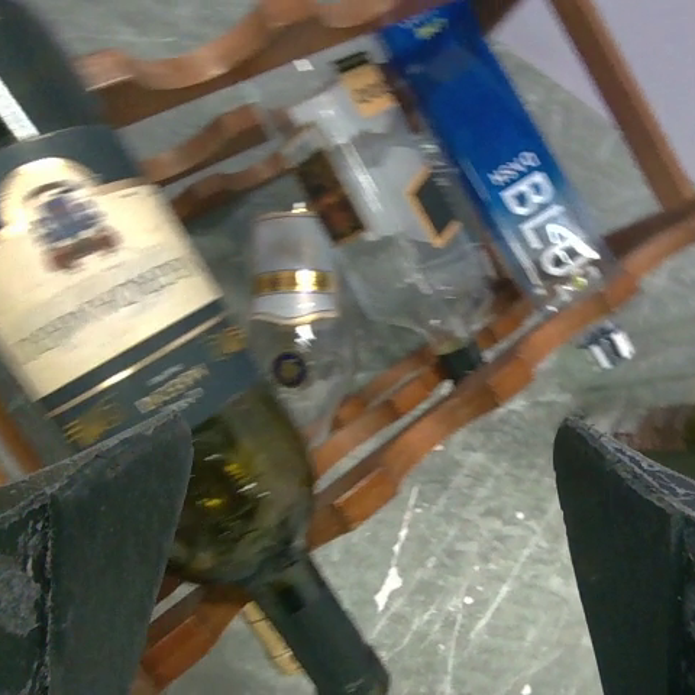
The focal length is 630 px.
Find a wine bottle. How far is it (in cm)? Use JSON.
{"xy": [51, 230], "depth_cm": 18.7}
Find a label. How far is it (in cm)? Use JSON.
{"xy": [84, 285], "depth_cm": 19.1}
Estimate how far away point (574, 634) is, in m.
0.613
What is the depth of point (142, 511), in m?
0.120
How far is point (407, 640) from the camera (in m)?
0.539
